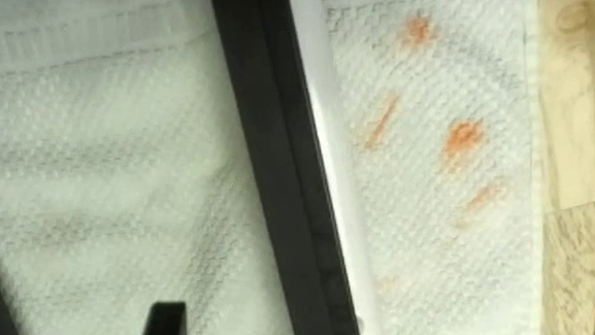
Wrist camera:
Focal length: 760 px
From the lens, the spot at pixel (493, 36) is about 0.327 meters away.
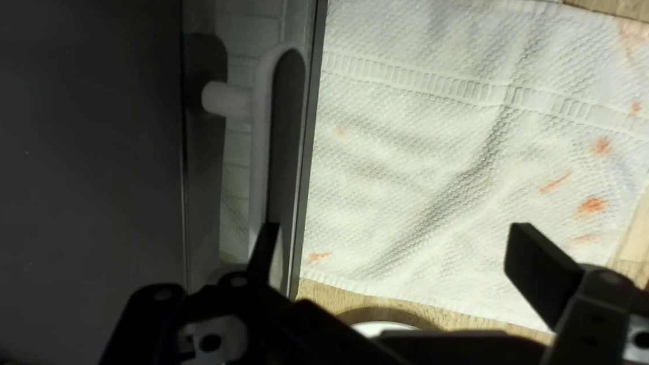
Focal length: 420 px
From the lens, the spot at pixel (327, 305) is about 0.422 meters away.
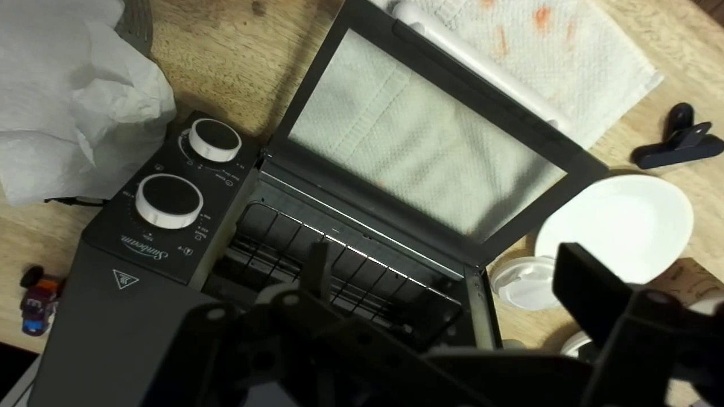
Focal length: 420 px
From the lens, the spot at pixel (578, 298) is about 0.141 meters away.
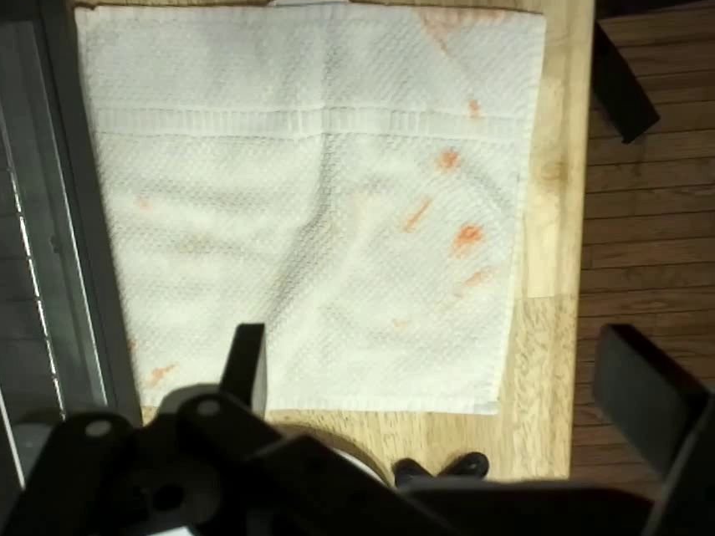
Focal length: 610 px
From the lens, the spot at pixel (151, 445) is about 0.109 meters away.
